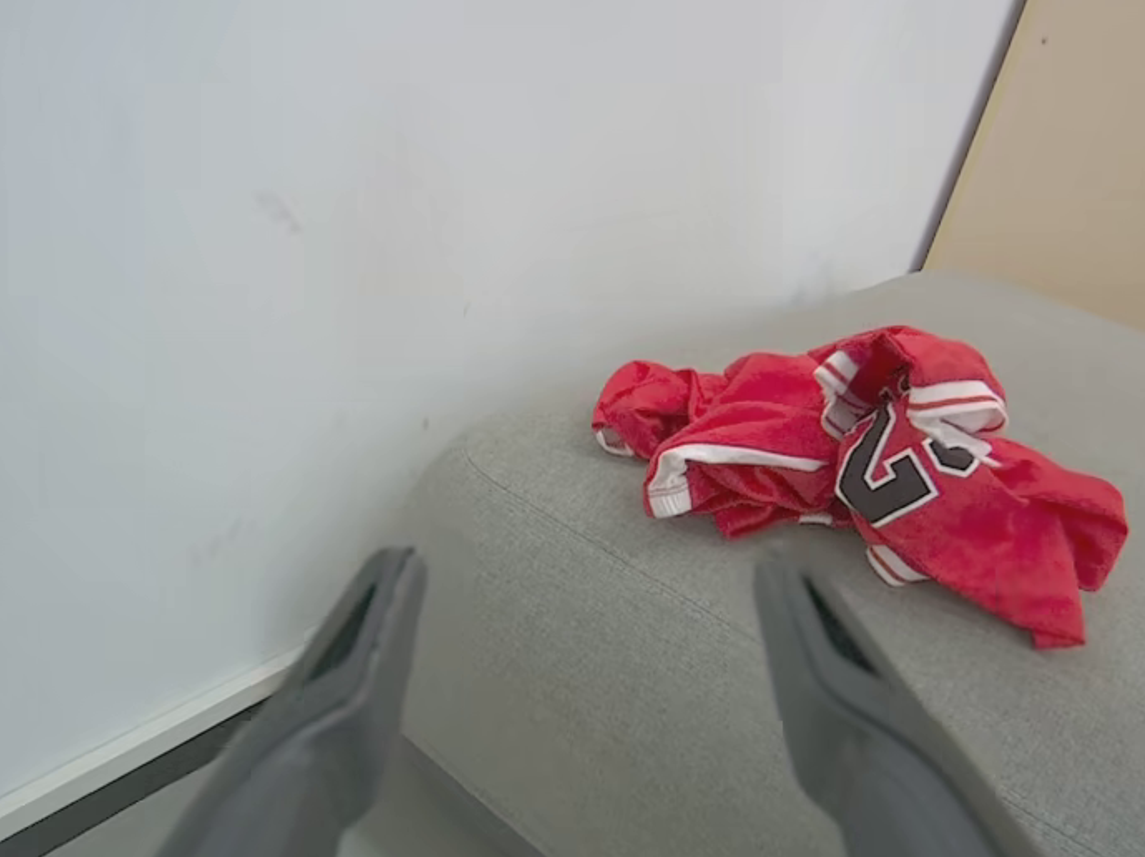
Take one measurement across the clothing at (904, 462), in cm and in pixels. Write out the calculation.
True size ≈ 30.9 cm
Endpoints: (622, 367), (1126, 537)
Size in the image = √((1126 - 622)² + (537 - 367)²) = 532 px
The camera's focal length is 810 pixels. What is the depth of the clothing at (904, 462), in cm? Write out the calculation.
Depth = focal length · true size / size in the image = 810 · 30.9 / 532 = 47.0 cm
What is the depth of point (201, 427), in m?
0.530
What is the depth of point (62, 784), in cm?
55.8
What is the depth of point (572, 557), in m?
0.480
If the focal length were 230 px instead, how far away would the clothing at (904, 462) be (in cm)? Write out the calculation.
Depth = focal length · true size / size in the image = 230 · 30.9 / 532 = 13.4 cm
